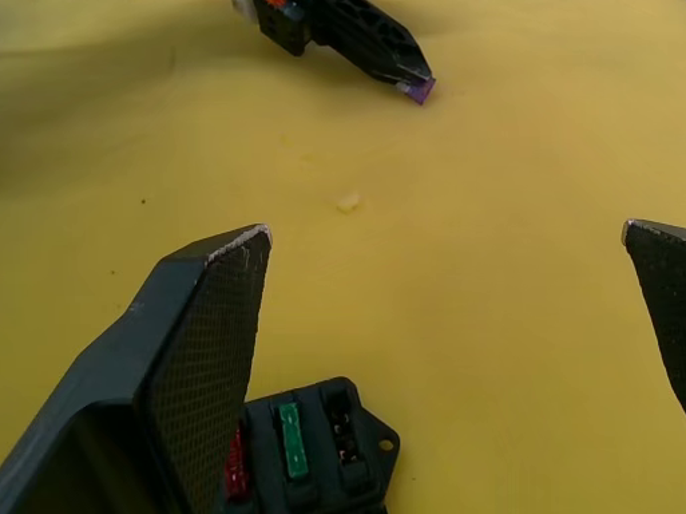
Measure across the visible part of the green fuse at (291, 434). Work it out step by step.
Actual size ≈ 2.1 cm
Edges: (287, 403), (299, 479)
Size in pixels = √((299 − 287)² + (479 − 403)²) = 77 px
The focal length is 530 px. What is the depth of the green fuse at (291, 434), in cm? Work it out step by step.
Depth = focal length × actual size ÷ size in pixels = 530 × 2.1 ÷ 77 = 14.5 cm
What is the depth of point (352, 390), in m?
0.16
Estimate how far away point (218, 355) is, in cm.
7.5
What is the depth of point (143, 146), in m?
0.26
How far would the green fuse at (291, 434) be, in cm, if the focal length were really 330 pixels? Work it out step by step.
Depth = focal length × actual size ÷ size in pixels = 330 × 2.1 ÷ 77 = 9.0 cm
